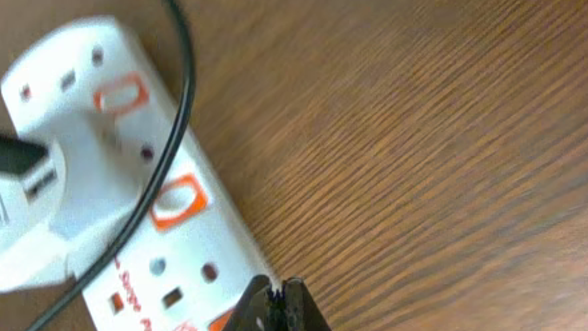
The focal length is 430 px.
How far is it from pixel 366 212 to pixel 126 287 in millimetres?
97

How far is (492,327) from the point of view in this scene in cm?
15.6

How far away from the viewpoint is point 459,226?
0.537ft

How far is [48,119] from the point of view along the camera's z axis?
0.498 feet

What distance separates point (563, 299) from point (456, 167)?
0.183ft

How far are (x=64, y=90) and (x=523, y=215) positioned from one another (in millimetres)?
195

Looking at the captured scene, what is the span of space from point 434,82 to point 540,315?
3.61 inches

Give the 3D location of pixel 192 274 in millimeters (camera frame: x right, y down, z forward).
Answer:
(-38, 40, 162)

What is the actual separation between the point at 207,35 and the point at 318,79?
0.201 feet

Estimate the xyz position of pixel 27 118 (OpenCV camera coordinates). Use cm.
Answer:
(-12.3, -2.2, 19.4)

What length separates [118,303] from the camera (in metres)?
0.170

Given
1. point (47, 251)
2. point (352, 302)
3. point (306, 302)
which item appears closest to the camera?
point (306, 302)

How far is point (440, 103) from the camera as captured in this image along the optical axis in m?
0.172

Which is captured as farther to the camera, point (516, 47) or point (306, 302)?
point (516, 47)

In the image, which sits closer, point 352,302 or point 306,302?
point 306,302

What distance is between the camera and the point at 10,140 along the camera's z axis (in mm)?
133

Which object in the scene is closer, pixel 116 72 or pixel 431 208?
pixel 431 208

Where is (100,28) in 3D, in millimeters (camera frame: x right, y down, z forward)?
(-91, -64, 197)

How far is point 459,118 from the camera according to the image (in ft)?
0.556

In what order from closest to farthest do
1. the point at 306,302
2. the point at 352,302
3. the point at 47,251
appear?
1. the point at 306,302
2. the point at 47,251
3. the point at 352,302

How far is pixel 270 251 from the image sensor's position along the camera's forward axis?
0.181 m

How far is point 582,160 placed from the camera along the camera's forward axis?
0.156 metres

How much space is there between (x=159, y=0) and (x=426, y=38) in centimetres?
13.4
